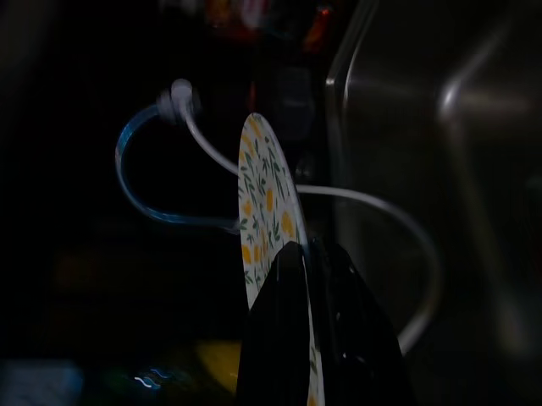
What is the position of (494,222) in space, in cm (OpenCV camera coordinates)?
(29.2, 2.5, 45.7)

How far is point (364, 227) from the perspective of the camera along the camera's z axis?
48.2cm

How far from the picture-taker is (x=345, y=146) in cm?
53.6

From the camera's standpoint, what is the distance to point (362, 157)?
1.748ft

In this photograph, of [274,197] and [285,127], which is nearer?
[274,197]

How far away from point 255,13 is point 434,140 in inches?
13.78

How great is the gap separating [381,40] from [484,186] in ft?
0.828

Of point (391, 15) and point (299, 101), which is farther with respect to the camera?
point (299, 101)

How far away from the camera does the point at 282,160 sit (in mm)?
125

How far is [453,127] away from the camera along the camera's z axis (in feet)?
1.757

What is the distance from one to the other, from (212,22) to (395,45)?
0.950 ft

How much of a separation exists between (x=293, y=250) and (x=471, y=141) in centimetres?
51.7

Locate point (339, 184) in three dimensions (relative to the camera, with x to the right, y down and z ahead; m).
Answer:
(0.096, -0.027, 0.512)

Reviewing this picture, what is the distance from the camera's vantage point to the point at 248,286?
21.4 cm

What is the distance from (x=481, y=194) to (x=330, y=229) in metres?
0.216

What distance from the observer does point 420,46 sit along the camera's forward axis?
49.1 centimetres

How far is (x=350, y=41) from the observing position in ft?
1.662

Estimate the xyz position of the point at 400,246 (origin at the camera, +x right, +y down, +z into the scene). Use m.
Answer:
(0.172, 0.060, 0.473)

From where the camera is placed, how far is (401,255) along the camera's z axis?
18.39 inches

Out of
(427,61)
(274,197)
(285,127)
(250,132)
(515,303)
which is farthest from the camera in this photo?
(285,127)

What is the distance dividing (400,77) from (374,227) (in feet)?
0.798

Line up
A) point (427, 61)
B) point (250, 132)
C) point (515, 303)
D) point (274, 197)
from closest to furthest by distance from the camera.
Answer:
point (274, 197) < point (250, 132) < point (515, 303) < point (427, 61)
